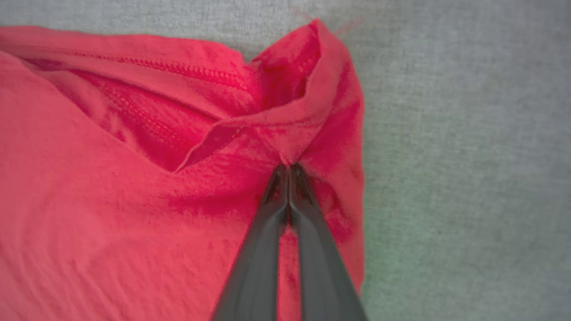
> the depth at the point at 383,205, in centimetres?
~9.3 centimetres
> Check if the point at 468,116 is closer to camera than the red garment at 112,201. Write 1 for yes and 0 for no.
1
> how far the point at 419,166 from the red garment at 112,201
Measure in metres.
~0.149 metres
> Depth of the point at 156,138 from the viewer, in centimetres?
~10.0 centimetres
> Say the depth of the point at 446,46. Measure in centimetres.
~7.9 centimetres
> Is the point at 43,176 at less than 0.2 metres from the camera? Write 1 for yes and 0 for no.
1
